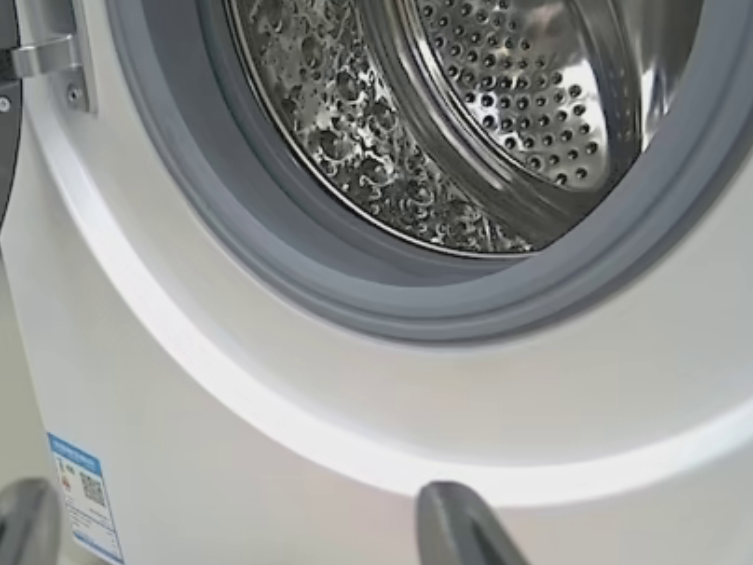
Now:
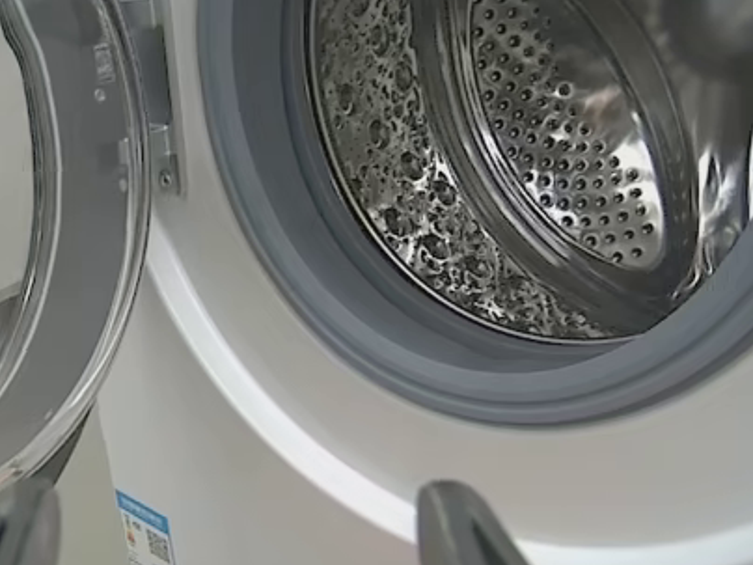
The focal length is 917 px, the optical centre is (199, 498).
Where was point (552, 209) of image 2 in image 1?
[495, 131]
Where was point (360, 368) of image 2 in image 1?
[282, 288]
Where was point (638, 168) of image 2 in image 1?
[581, 85]
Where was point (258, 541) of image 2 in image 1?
[189, 479]
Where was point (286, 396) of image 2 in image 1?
[209, 323]
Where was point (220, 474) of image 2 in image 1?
[148, 410]
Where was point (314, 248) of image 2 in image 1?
[232, 164]
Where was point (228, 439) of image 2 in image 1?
[153, 372]
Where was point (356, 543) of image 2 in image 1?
[286, 475]
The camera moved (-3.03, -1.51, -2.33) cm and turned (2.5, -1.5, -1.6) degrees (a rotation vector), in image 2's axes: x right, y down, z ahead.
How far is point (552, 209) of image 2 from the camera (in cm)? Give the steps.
Same point in image 1: (495, 131)
Lens distortion: small
Corrected for the turn = (495, 131) rotated by (-2.5, 1.5, 1.6) degrees = (526, 182)
Disparity in y = 182 − 209 = -27 px
Pixels from centre = 182 − 498 = -316 px
Depth = (focal length × move down − pixels from centre × move ahead) ÷ disparity = (917 × (-1.51) − (-316) × (-2.33)) ÷ (-27) = (-1384.67 − 736.28) ÷ (-27) = -2120.95 ÷ (-27) = 78.6 cm
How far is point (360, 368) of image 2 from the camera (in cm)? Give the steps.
Same point in image 1: (282, 288)
Lens distortion: small
Corrected for the turn = (282, 288) rotated by (-2.5, 1.5, 1.6) degrees = (311, 332)
Disparity in x = 311 − 360 = -49 px
Pixels from centre = 311 − 199 = 112 px
Depth = (focal length × move right − pixels from centre × move ahead) ÷ disparity = (917 × (-3.03) − 112 × (-2.33)) ÷ (-49) = (-2778.51 − (-260.96)) ÷ (-49) = -2517.55 ÷ (-49) = 51.4 cm
